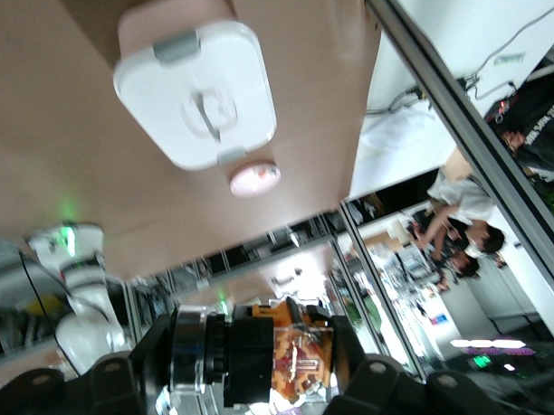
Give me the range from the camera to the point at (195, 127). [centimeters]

approx. 67.1 cm

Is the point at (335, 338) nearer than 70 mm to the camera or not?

no

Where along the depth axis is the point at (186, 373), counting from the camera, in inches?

approx. 5.2 in

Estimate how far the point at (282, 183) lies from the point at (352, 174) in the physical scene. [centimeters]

approx. 34.2 cm

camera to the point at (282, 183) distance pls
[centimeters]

approx. 137.3 cm

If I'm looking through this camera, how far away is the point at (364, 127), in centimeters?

approx. 120.4 cm

